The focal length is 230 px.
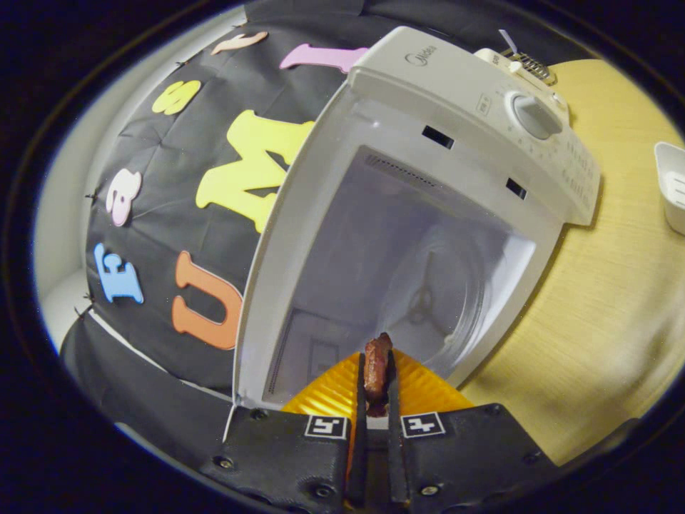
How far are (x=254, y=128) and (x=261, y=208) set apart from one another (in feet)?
0.925

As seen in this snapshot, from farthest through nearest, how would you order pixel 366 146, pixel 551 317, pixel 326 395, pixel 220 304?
pixel 220 304, pixel 551 317, pixel 366 146, pixel 326 395

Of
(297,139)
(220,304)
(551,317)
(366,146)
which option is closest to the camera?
(366,146)

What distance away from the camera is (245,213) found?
22.66 inches

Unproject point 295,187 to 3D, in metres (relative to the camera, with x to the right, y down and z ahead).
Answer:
(-0.026, -0.043, 0.119)

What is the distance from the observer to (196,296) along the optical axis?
621 millimetres

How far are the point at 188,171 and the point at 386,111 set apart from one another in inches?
28.19

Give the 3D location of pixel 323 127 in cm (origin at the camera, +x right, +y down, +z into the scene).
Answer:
(-1.3, -8.2, 10.8)

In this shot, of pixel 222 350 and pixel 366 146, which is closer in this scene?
pixel 366 146

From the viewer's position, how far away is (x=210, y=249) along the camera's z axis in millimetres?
596

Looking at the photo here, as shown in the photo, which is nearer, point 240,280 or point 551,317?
point 551,317

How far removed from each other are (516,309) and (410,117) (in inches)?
8.71

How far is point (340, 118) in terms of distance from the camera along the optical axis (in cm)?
10.8

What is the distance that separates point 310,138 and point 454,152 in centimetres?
9.0

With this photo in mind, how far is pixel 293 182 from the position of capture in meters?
0.118

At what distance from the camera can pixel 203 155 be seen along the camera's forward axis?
55.0 centimetres

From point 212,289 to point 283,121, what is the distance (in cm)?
59.2

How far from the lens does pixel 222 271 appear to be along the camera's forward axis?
60.6 cm

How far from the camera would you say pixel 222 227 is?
58.4 cm

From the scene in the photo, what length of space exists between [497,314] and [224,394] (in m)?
1.018

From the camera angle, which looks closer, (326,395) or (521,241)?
(326,395)

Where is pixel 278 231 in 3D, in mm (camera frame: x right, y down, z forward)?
(-37, -16, 127)

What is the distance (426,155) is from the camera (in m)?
0.121
